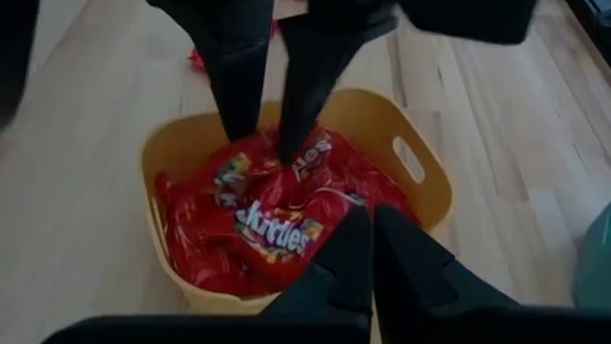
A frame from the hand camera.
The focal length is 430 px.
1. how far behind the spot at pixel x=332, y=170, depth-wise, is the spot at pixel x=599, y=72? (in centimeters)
Approximately 18 centimetres.
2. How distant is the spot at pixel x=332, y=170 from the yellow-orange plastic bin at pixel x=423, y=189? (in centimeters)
Approximately 5 centimetres.
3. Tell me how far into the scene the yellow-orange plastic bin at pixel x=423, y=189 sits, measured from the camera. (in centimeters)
Approximately 24 centimetres.
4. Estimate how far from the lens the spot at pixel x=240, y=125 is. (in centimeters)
Approximately 20 centimetres.
